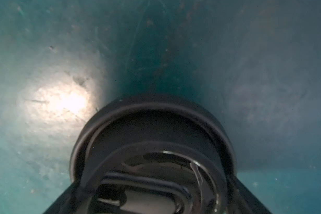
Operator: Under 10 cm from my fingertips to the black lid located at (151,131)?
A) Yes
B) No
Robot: A) Yes
